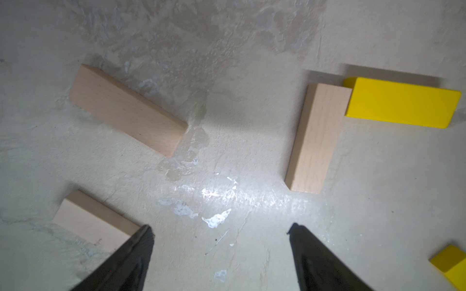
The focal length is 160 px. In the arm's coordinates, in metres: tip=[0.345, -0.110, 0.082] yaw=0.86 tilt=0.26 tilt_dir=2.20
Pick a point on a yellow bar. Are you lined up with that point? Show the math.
Yellow bar: pixel (382, 100)
Spot straight below the gripper: (223, 181)
Error right in the image ≈ 0.127 m
Error up in the image ≈ 0.071 m
Image right, in the arm's axes = (cos(yaw), sin(yaw)) = (cos(0.86), sin(0.86)) = (0.652, 0.758)
Image up, in the arm's axes = (-sin(yaw), cos(yaw)) = (-0.758, 0.652)
Move = error right × image right + error up × image up = 0.127 × (0.652, 0.758) + 0.071 × (-0.758, 0.652) = (0.029, 0.143) m
Goal = tip + move = (0.345, -0.110) + (0.029, 0.143) = (0.374, 0.033) m
Length of the move = √(0.029² + 0.143²) = 0.146 m
Lined up (within 0.02 m)? 0.146 ≥ 0.02, so no
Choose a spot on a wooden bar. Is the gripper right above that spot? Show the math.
Wooden bar: pixel (327, 98)
Spot straight below the gripper: (223, 181)
Error right in the image ≈ 0.083 m
Error up in the image ≈ 0.073 m
Image right, in the arm's axes = (cos(yaw), sin(yaw)) = (cos(0.86), sin(0.86)) = (0.652, 0.758)
Image up, in the arm's axes = (-sin(yaw), cos(yaw)) = (-0.758, 0.652)
Move = error right × image right + error up × image up = 0.083 × (0.652, 0.758) + 0.073 × (-0.758, 0.652) = (-0.001, 0.111) m
Goal = tip + move = (0.345, -0.110) + (-0.001, 0.111) = (0.344, 0.001) m
Length of the move = √((-0.001)² + 0.111²) = 0.111 m
Lined up (within 0.02 m)? 0.111 ≥ 0.02, so no
